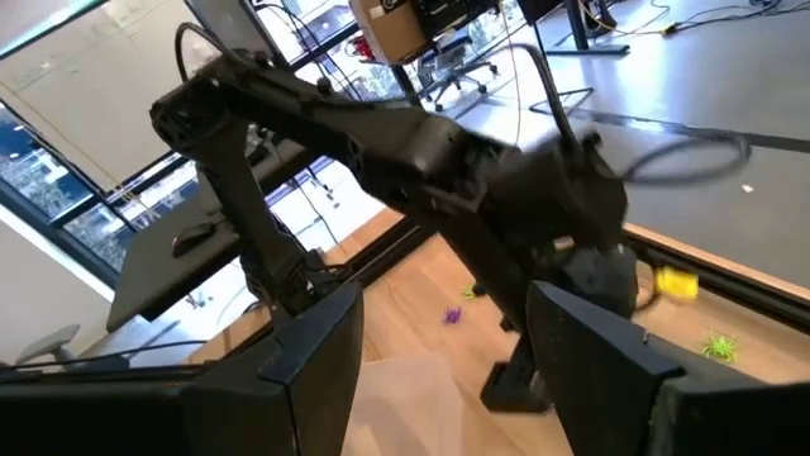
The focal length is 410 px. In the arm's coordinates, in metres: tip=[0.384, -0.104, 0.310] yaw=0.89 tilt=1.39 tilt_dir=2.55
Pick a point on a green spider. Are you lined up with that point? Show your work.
Green spider: at (718, 346)
Spot straight below the gripper: below the picture
Offset right in the picture ≈ 0.139 m
Offset up in the picture ≈ 0.170 m
Picture right, in the arm's axes = (cos(yaw), sin(yaw)) = (cos(0.89), sin(0.89)) = (0.629, 0.777)
Picture up, in the arm's axes = (-sin(yaw), cos(yaw)) = (-0.777, 0.629)
Move = offset right · picture right + offset up · picture up = 0.139 · (0.629, 0.777) + 0.170 · (-0.777, 0.629) = (-0.045, 0.215) m
Goal = tip + move = (0.384, -0.104) + (-0.045, 0.215) = (0.339, 0.111) m
Length of the move = √((-0.045)² + 0.215²) = 0.220 m
Lined up (within 0.02 m)? 0.220 ≥ 0.02, so no
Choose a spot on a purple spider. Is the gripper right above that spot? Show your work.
Purple spider: at (451, 318)
Spot straight below the gripper: below the picture
Offset right in the picture ≈ -0.109 m
Offset up in the picture ≈ 0.312 m
Picture right, in the arm's axes = (cos(yaw), sin(yaw)) = (cos(0.89), sin(0.89)) = (0.629, 0.777)
Picture up, in the arm's axes = (-sin(yaw), cos(yaw)) = (-0.777, 0.629)
Move = offset right · picture right + offset up · picture up = -0.109 · (0.629, 0.777) + 0.312 · (-0.777, 0.629) = (-0.311, 0.112) m
Goal = tip + move = (0.384, -0.104) + (-0.311, 0.112) = (0.073, 0.008) m
Length of the move = √((-0.311)² + 0.112²) = 0.331 m
Lined up (within 0.02 m)? 0.331 ≥ 0.02, so no
